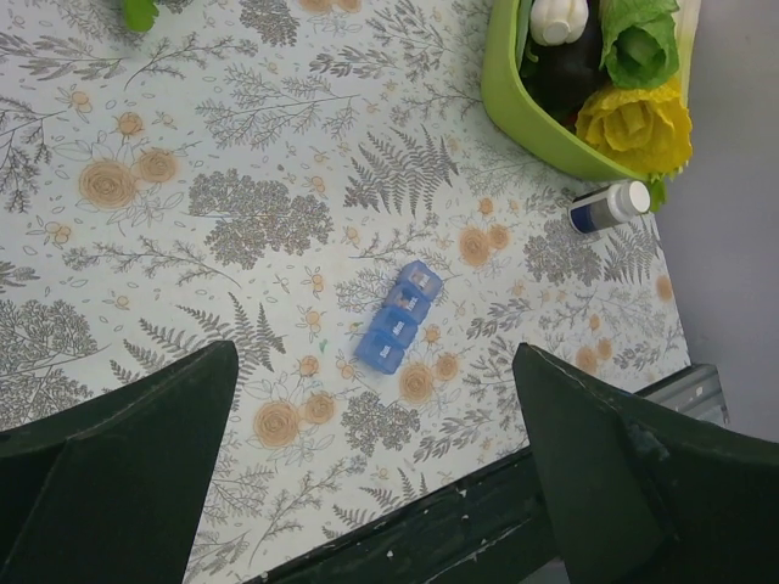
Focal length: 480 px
The small white bottle at x=612, y=206 has a width of 4.6 centimeters.
The depth of the small white bottle at x=612, y=206 is 57.4 centimeters.
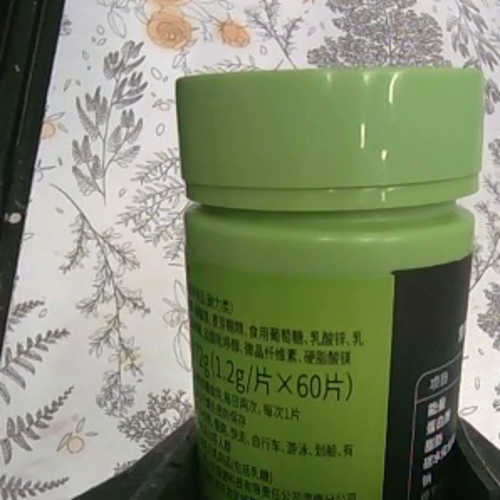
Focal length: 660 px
The lighter green cap has a width of 1.8 centimeters.
The depth of the lighter green cap is 8.7 centimeters.
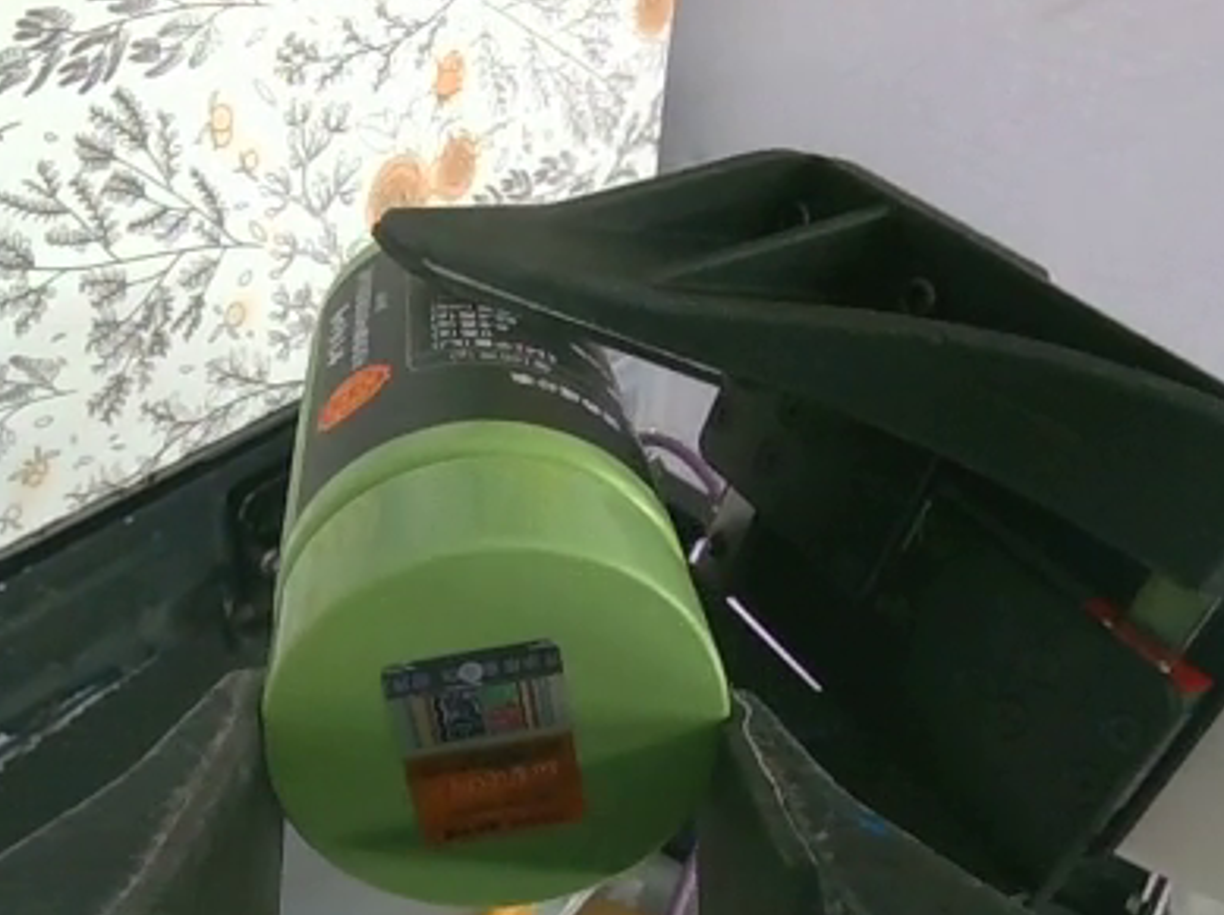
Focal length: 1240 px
The green bottle has a width of 4.6 centimeters.
The depth of the green bottle is 12.6 centimeters.
